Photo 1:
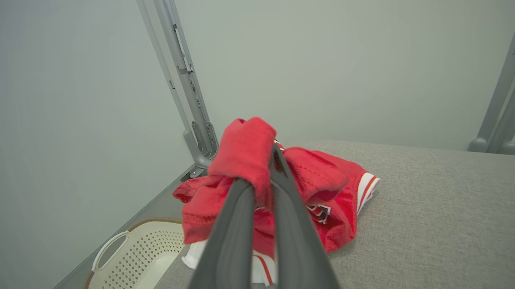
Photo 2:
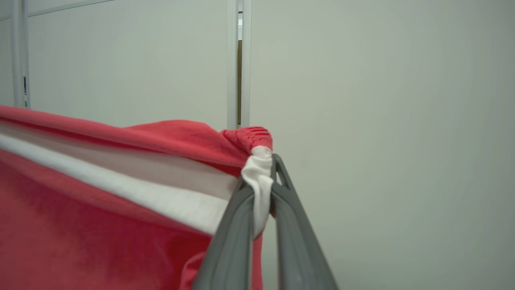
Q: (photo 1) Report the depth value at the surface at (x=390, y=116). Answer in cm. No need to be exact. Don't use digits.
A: sixty centimetres
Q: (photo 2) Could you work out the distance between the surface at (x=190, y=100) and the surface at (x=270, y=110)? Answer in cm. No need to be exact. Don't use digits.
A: thirty-one centimetres
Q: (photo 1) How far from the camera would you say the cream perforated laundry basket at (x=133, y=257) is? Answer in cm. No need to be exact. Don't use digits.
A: fifty-seven centimetres
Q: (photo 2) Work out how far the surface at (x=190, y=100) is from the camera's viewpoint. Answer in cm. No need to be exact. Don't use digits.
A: seventy-five centimetres
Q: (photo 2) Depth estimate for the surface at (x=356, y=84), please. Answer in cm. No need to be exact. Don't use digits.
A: sixty-five centimetres
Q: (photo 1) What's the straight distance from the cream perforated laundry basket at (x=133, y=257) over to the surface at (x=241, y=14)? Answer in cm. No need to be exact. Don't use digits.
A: eighty-three centimetres
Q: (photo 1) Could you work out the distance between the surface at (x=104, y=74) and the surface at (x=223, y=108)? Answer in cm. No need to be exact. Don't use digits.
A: forty-three centimetres
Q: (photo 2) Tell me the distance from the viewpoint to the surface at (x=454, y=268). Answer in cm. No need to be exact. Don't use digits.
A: sixty-two centimetres
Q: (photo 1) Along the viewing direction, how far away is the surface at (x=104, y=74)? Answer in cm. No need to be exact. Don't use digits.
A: fifty-eight centimetres
